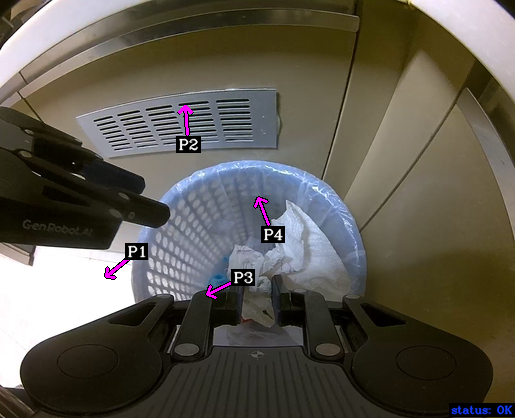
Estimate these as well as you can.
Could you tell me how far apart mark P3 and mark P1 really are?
1.036 metres
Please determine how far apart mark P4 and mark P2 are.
0.152 metres
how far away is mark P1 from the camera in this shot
0.884 metres
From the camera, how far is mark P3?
0.090 metres
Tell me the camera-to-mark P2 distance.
0.201 metres
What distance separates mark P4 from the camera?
0.311 metres
